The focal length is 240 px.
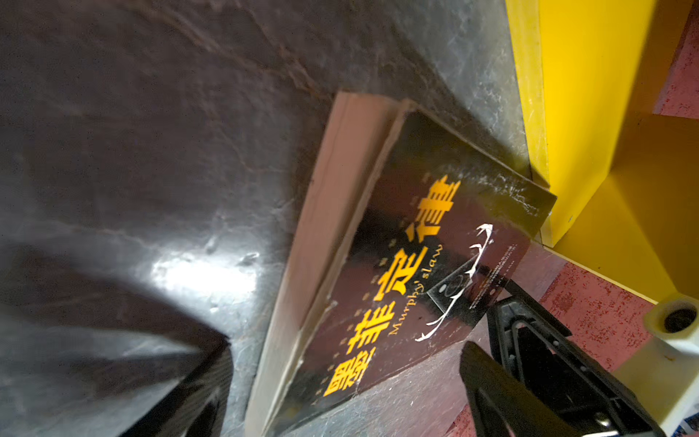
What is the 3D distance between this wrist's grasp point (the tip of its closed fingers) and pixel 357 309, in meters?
0.017

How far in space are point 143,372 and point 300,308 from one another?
5.2 cm

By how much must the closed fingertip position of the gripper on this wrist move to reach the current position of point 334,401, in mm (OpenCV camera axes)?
(-6, 38, 30)

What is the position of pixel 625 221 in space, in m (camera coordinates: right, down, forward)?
(0.331, 0.005, 0.290)

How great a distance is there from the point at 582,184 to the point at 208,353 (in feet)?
1.218

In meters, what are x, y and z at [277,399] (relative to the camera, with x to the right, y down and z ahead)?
(-0.027, 0.067, 0.096)

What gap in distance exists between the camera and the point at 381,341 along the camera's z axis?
12.3 centimetres

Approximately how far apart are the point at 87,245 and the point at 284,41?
0.217ft

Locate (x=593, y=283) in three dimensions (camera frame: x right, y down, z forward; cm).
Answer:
(54.8, 13.8, 54.3)

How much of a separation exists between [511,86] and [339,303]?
0.137m

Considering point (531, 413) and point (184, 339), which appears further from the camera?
point (184, 339)

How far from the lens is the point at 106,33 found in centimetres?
4.6

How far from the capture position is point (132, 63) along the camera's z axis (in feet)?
0.163

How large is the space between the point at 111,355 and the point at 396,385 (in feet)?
0.737

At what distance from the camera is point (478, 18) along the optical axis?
3.83 inches

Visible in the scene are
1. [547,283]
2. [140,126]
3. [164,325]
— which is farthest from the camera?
[547,283]

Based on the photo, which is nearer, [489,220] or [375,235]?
[375,235]

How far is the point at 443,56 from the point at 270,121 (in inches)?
2.87

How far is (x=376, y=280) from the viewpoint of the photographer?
9.4 centimetres

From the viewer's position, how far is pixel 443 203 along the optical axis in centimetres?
9.7

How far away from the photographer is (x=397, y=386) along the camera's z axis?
231 millimetres

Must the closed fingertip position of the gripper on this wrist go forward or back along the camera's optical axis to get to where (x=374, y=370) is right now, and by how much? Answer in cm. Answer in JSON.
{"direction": "forward", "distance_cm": 4.1}

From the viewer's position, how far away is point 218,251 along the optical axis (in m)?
0.077

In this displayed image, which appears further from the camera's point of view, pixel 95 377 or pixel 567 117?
pixel 567 117

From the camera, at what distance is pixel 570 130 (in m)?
0.187

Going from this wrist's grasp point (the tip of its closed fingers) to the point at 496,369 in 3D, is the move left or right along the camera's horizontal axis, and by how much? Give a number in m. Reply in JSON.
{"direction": "right", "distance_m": 0.047}

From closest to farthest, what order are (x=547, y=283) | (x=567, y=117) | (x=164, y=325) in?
(x=164, y=325) < (x=567, y=117) < (x=547, y=283)
